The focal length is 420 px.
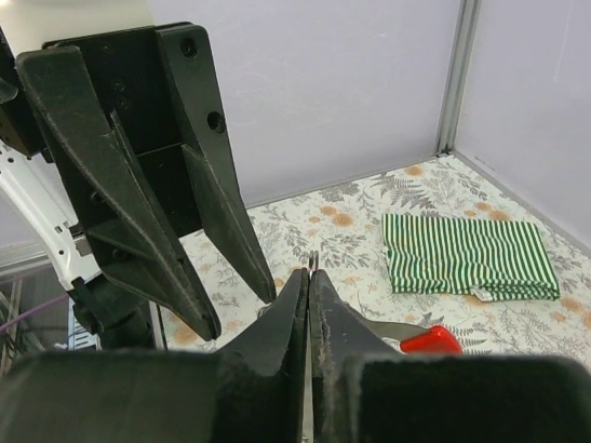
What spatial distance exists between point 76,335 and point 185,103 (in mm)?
582

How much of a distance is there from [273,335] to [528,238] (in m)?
0.762

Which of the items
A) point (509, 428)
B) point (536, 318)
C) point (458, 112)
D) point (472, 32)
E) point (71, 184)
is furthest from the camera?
point (458, 112)

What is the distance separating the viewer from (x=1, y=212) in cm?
75.7

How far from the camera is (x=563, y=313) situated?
0.618 m

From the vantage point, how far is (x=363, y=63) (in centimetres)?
84.1

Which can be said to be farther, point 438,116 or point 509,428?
point 438,116

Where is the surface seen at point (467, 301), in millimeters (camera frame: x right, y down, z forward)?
(268, 126, 646)

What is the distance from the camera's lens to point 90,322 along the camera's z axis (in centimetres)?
52.3

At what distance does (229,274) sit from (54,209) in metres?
0.297

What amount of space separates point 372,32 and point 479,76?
26.0cm

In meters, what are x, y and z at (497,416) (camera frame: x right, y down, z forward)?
(0.015, 0.015, 0.031)

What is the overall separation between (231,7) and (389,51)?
329 millimetres

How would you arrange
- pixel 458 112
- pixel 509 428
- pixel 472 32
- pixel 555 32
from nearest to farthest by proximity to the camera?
1. pixel 509 428
2. pixel 555 32
3. pixel 472 32
4. pixel 458 112

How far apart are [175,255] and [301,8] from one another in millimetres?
696

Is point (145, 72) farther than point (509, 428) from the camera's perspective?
Yes

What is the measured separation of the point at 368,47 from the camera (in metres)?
0.824

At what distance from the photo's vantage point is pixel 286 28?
74.9 centimetres

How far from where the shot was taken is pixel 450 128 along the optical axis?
99.7cm

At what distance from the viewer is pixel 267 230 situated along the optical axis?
80.2cm

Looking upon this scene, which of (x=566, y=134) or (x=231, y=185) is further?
(x=566, y=134)

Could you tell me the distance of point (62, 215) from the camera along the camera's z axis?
0.499 m

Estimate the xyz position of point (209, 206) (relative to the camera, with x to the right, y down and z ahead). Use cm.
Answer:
(-3.9, -0.6, 19.2)
